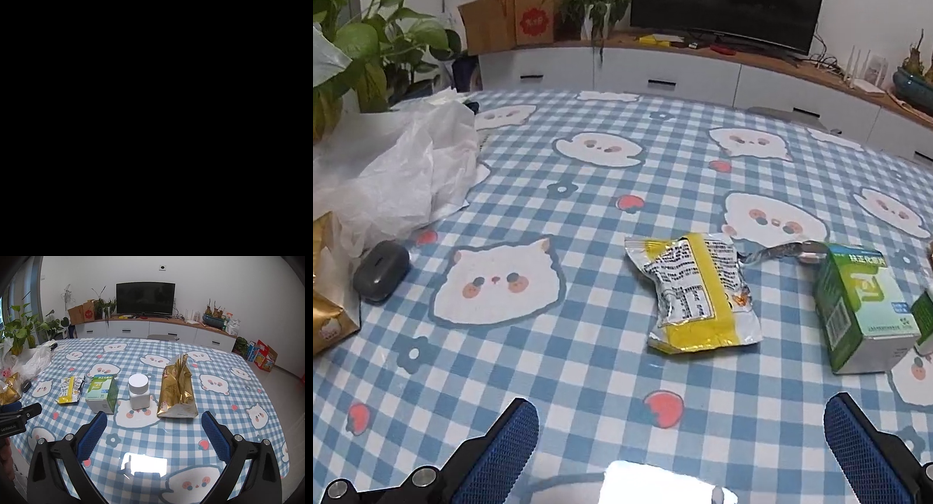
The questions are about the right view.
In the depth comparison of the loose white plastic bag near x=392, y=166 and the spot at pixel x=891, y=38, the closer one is the loose white plastic bag near x=392, y=166.
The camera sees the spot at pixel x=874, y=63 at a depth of forty-four inches.
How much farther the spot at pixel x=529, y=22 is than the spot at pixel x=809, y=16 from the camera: seven inches.
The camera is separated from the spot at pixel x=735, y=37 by forty-eight inches.
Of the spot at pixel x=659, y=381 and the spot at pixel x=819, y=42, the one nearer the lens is the spot at pixel x=659, y=381.
